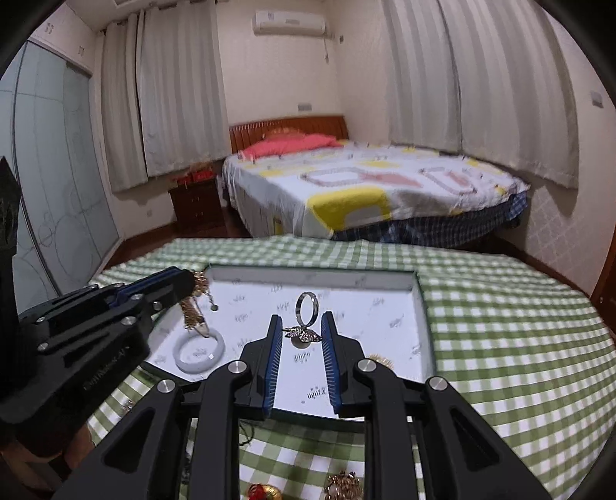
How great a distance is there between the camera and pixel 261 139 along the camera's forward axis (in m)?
2.239

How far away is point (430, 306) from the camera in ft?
0.919

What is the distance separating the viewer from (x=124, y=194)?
1928mm

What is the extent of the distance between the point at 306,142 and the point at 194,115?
1.180 m

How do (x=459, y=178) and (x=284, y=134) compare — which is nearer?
(x=459, y=178)

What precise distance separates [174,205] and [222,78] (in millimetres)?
1392

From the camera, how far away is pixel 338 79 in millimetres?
2217

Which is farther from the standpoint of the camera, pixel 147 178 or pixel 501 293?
pixel 147 178

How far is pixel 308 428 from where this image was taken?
0.564ft

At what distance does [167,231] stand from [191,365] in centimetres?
236.3

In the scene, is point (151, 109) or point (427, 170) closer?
point (427, 170)

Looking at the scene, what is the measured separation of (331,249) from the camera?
481 mm

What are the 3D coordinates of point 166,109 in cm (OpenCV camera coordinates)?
(-131.2, -152.7, 167.9)

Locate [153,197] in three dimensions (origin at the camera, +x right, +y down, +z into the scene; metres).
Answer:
(-1.560, -0.715, 2.085)

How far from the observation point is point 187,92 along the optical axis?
1.689 m

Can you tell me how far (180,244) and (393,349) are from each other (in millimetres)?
621

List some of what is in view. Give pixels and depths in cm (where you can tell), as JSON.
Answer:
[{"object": "white tray", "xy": [418, 304], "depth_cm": 26.4}, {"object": "ring", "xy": [306, 306]}, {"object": "white bangle", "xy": [198, 356]}]

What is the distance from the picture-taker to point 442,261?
400mm
